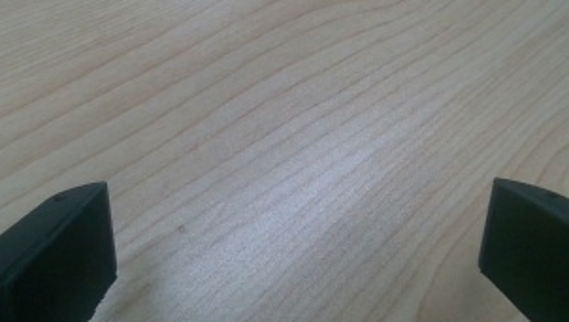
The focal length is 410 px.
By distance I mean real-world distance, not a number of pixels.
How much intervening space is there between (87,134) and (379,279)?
0.324 ft

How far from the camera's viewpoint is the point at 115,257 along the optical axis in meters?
0.107

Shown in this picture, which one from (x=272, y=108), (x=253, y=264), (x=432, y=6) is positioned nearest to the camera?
(x=253, y=264)

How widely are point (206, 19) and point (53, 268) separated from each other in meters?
0.114

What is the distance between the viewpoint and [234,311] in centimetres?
10.6

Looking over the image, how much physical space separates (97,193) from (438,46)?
0.133m

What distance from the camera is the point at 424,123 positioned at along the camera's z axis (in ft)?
0.464

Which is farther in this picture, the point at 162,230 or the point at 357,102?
the point at 357,102

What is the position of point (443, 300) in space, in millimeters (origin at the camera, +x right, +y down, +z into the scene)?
(43, 38, 114)

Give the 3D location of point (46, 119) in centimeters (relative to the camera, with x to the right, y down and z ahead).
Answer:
(-7.7, -1.3, 12.6)

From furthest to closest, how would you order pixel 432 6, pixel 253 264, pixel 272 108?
pixel 432 6 → pixel 272 108 → pixel 253 264

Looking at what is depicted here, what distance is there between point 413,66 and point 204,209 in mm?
92

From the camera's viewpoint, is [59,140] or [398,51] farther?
[398,51]

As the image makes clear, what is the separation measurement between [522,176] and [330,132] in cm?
6.3

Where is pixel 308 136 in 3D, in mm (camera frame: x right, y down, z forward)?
(7, -8, 134)

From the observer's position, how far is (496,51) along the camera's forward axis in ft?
0.525

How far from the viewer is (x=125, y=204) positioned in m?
0.116

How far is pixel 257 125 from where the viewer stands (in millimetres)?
134

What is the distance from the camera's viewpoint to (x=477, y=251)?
0.122m

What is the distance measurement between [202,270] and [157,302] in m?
0.014

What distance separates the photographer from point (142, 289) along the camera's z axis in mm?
106

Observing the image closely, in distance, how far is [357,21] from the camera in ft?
0.526
